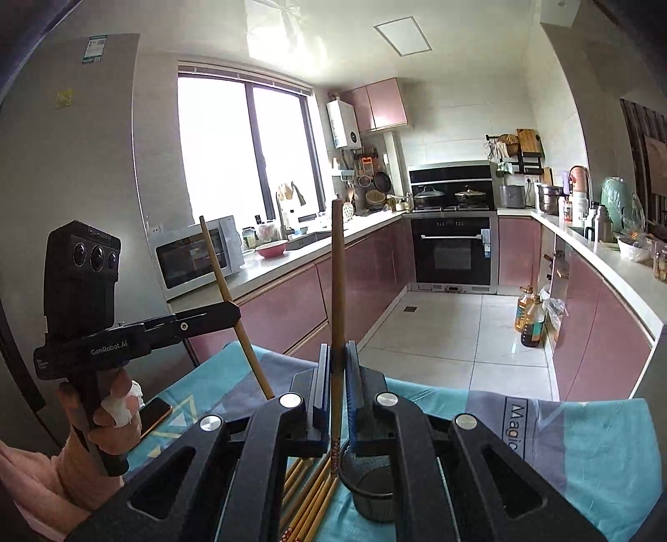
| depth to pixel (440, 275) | 2.31 metres. |
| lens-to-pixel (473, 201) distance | 2.00 metres. |
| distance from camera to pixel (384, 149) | 2.56 metres. |
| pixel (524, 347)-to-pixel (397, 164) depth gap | 1.21 metres. |
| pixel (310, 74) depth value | 1.71 metres. |
